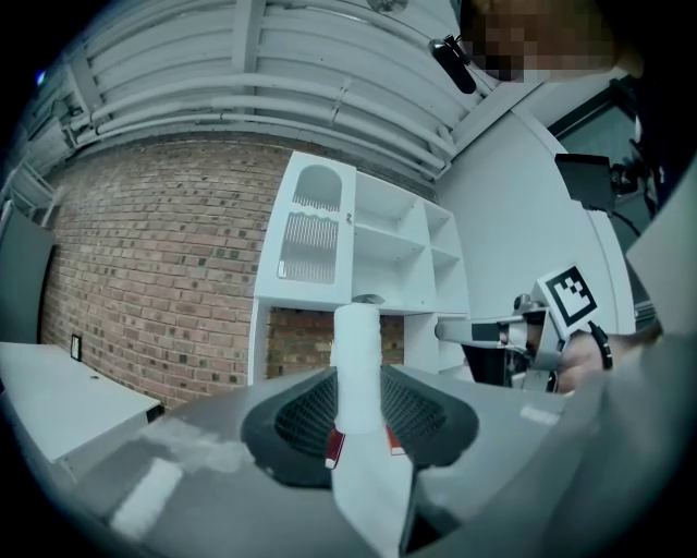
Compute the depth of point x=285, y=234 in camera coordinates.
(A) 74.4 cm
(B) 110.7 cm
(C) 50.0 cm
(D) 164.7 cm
C
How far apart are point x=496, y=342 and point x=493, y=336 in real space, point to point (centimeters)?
0.8 cm.
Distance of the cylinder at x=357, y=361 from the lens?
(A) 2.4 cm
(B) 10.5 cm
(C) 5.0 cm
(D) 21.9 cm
B
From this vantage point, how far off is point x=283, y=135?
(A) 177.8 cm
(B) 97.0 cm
B
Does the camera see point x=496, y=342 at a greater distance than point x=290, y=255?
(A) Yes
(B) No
B
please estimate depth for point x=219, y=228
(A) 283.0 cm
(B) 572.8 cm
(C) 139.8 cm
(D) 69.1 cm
D
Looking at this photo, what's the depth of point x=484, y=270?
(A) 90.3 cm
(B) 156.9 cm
A
